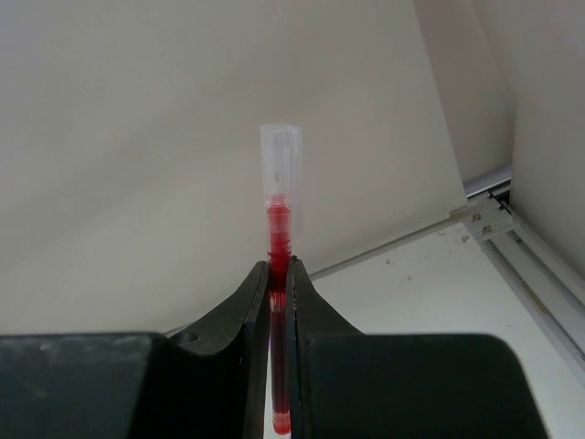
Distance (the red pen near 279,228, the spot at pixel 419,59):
33.7 centimeters
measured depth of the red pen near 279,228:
14.1 centimeters
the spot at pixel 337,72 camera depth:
39.3 centimeters
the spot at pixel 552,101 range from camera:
33.7 centimeters
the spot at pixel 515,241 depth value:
43.7 centimeters
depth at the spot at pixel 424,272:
45.1 centimeters
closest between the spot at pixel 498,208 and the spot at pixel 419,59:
the spot at pixel 419,59
